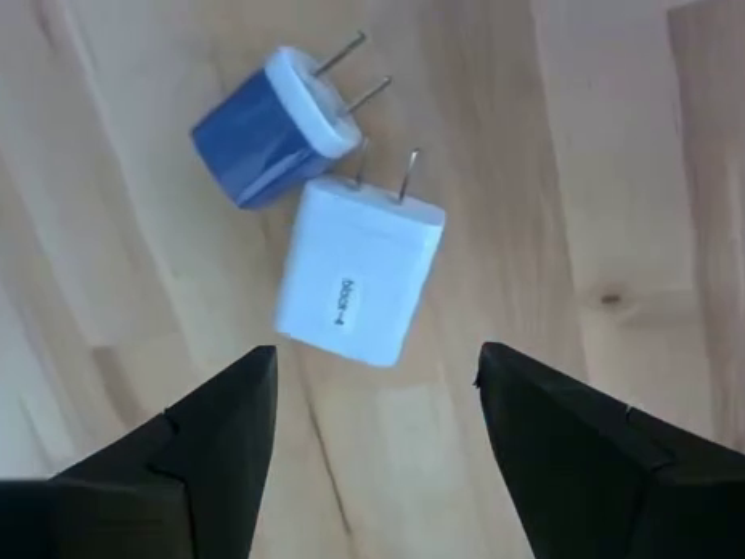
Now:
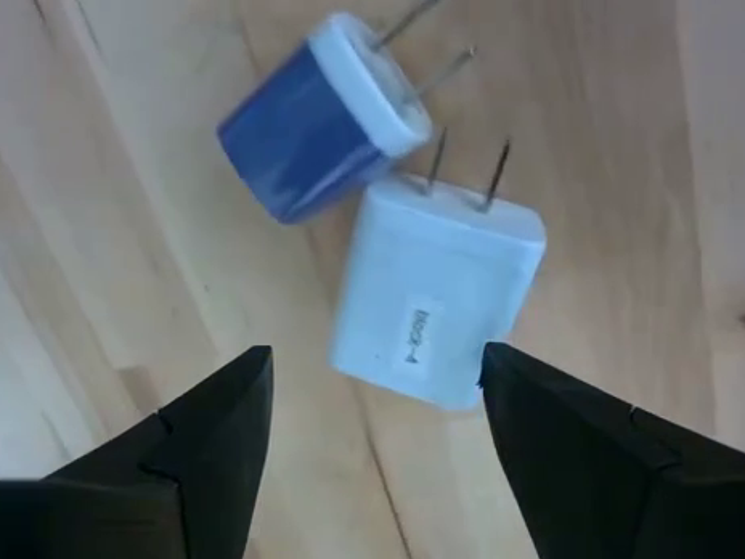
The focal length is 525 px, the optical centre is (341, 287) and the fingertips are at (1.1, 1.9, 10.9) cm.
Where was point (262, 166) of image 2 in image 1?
[228, 162]
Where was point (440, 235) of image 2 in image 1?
[365, 220]
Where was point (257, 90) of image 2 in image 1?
[224, 102]
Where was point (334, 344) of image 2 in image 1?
[279, 312]
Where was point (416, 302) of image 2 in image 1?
[345, 274]
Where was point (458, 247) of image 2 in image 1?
[377, 230]
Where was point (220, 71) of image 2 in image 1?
[194, 87]
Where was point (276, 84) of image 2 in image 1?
[240, 97]
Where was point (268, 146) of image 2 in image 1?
[232, 145]
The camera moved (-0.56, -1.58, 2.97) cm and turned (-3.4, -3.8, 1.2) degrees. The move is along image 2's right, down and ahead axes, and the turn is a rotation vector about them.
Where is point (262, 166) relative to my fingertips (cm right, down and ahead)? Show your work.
In image 1: (228, 162)
Lens distortion: small
Corrected for the turn = (228, 162) rotated by (3.4, 3.8, -1.2) degrees = (260, 132)
Shift in y = 132 - 166 = -34 px
Pixels from centre = 132 - 287 = -155 px
Depth = (focal length × move down - pixels from centre × move ahead) / shift = (525 × (-1.58) - (-155) × 2.97) / (-34) = (-829.5 - (-460.35)) / (-34) = -369.15 / (-34) = 10.9 cm
Right of the camera = (x - centre x) × depth / focal length = (262 - 341) × 10.9 / 525 = -1.6 cm
Down from the camera = (y - centre y) × depth / focal length = (166 - 287) × 10.9 / 525 = -2.5 cm
Offset = (right, down, depth) - fingertips = (-1.6, -2.5, 10.9) - (1.1, 1.9, 10.9) = (-2.7, -4.4, 0.0) cm
Between the fingers? no
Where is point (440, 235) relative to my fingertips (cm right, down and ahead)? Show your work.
In image 1: (365, 220)
Lens distortion: small
Corrected for the turn = (365, 220) rotated by (3.4, 3.8, -1.2) degrees = (399, 187)
Shift in y = 187 - 235 = -48 px
Pixels from centre = 187 - 287 = -100 px
Depth = (focal length × move down - pixels from centre × move ahead) / shift = (525 × (-1.58) - (-100) × 2.97) / (-48) = (-829.5 - (-297)) / (-48) = -532.5 / (-48) = 11.1 cm
Right of the camera = (x - centre x) × depth / focal length = (440 - 341) × 11.1 / 525 = 2.1 cm
Down from the camera = (y - centre y) × depth / focal length = (235 - 287) × 11.1 / 525 = -1.1 cm
Offset = (right, down, depth) - fingertips = (2.1, -1.1, 11.1) - (1.1, 1.9, 10.9) = (1.0, -3.0, 0.2) cm
Between the fingers? no
